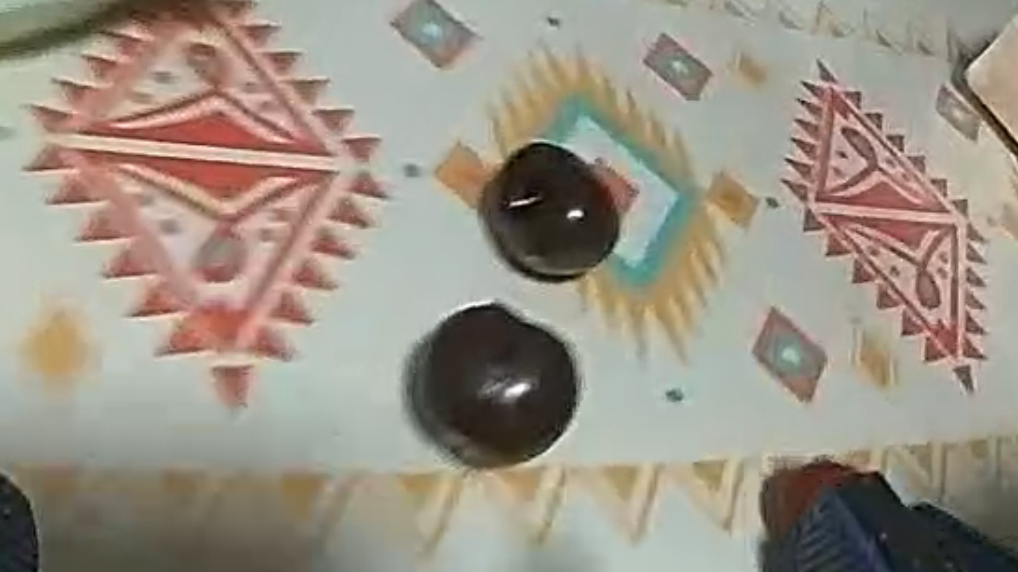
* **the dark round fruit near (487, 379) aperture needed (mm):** 29
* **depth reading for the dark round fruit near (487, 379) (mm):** 194
